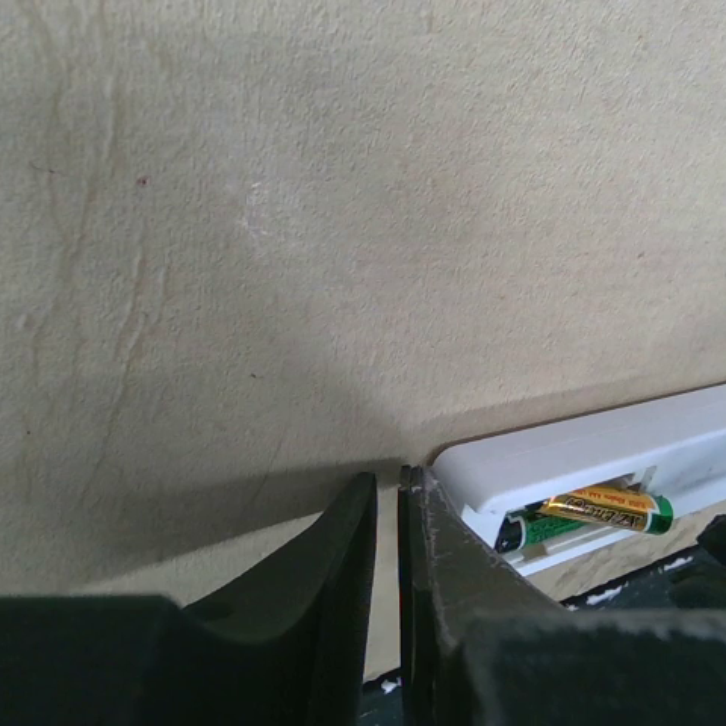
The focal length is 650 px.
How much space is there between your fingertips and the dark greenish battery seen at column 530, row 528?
4.0 cm

